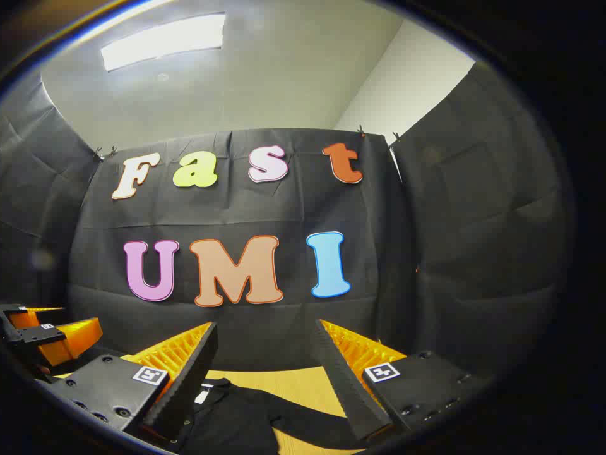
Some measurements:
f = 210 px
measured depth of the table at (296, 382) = 0.55 meters.
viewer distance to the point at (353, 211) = 0.94 meters.
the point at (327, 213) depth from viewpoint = 0.91 meters.
